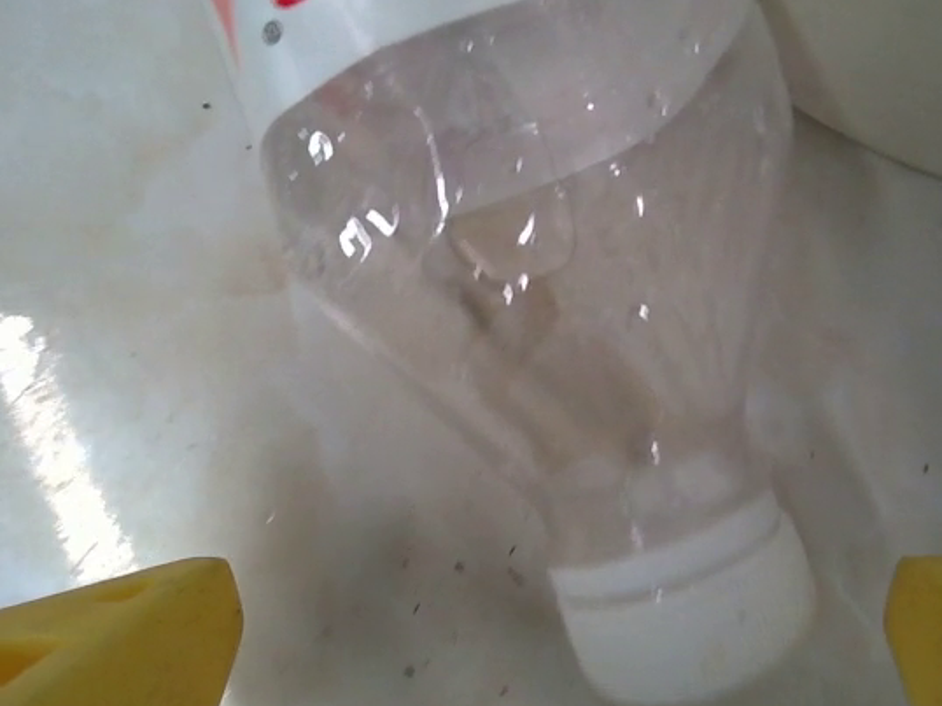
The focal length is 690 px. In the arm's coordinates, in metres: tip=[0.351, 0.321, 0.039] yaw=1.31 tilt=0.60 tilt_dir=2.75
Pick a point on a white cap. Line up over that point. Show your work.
White cap: pixel (678, 622)
Where the gripper would land: (565, 593)
Gap right in the image ≈ 0.010 m
Gap up in the image ≈ 0.002 m
Image right, in the arm's axes = (cos(yaw), sin(yaw)) = (cos(1.31), sin(1.31)) = (0.258, 0.966)
Image up, in the arm's axes = (-sin(yaw), cos(yaw)) = (-0.966, 0.258)
Move = gap right · image right + gap up · image up = 0.010 · (0.258, 0.966) + 0.002 · (-0.966, 0.258) = (0.001, 0.010) m
Goal = tip + move = (0.351, 0.321) + (0.001, 0.010) = (0.352, 0.331) m
Length of the move = √(0.001² + 0.010²) = 0.010 m
Lined up already (within 0.02 m)? 0.010 < 0.02, so yes
